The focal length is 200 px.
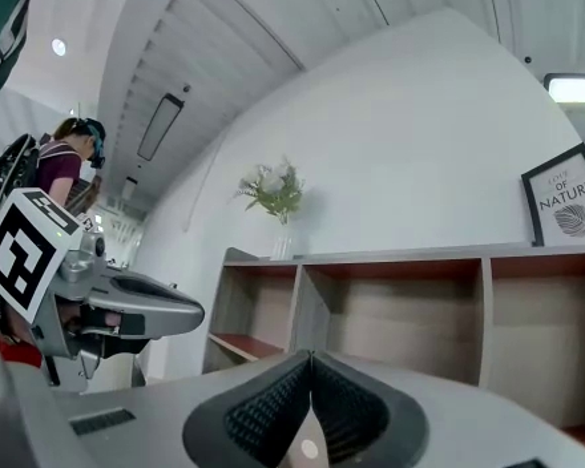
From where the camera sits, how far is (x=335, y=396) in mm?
74

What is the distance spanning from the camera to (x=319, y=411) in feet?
0.280

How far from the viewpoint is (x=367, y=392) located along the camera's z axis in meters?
0.057

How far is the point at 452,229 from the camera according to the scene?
40.7cm

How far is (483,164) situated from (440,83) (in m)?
0.444

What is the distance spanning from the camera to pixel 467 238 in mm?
376

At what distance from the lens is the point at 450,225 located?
414 mm

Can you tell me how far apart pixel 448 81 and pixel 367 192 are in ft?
1.929

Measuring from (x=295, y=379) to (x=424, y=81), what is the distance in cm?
103.3

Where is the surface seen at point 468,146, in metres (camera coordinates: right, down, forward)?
(0.503, -0.263, 0.439)

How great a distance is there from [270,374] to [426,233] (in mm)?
516

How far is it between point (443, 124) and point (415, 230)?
0.397 m

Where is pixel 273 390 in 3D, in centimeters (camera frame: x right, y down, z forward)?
(-0.9, 6.2, 6.7)

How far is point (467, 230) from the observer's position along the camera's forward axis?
382mm

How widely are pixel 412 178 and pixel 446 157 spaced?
12.2 cm

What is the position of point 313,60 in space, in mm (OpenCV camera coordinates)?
(139, -1359, 1305)

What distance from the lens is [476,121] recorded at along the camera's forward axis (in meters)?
0.442

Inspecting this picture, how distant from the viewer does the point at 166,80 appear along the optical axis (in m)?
1.650
